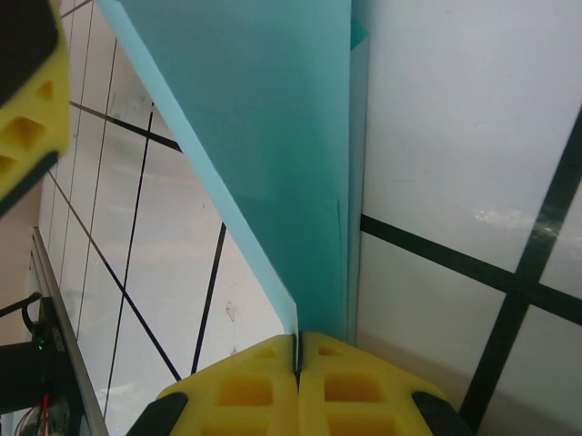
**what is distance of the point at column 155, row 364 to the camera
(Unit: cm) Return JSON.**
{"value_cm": 18.5}

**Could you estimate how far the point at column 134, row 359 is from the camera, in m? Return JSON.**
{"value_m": 0.210}

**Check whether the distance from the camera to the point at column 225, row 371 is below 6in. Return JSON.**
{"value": true}

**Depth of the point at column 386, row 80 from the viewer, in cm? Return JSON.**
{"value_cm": 8.7}

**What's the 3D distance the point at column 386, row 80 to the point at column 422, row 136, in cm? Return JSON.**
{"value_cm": 1.8}

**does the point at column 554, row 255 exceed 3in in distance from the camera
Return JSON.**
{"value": false}

